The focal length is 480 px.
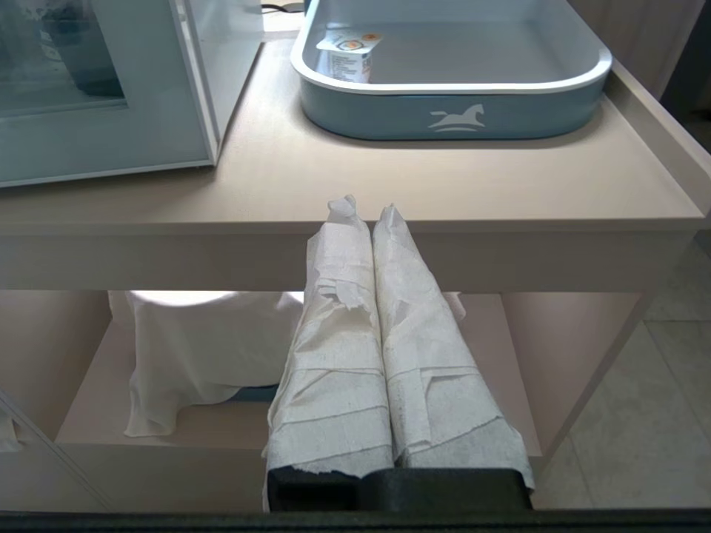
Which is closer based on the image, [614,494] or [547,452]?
[547,452]

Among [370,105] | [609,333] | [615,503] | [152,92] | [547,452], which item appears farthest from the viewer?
[615,503]

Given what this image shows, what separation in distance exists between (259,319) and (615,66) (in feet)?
1.838

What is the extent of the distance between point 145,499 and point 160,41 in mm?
944

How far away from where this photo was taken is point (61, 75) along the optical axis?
0.404 meters

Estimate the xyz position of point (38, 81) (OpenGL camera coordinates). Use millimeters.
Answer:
(-281, 164, -407)

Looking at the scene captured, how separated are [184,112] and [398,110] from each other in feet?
0.694

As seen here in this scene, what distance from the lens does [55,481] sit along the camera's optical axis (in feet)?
3.032

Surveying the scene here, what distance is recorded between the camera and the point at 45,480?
3.014 ft

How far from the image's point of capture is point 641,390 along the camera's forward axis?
1336 millimetres

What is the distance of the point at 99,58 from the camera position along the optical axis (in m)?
0.395

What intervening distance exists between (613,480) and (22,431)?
1273mm

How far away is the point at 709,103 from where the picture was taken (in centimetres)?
227.8

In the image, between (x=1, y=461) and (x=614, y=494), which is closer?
(x=1, y=461)

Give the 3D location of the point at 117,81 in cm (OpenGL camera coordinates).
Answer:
(-20.9, 16.2, -40.8)

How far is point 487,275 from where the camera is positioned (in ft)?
1.580

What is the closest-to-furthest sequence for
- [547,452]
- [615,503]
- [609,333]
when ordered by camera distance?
[609,333] < [547,452] < [615,503]

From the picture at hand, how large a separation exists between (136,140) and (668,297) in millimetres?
1625

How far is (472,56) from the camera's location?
0.676 m

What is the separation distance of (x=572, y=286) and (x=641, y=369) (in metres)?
1.088

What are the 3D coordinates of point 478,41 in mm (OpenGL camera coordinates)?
(179, 330, -712)

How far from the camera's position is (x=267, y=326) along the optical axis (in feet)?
2.380
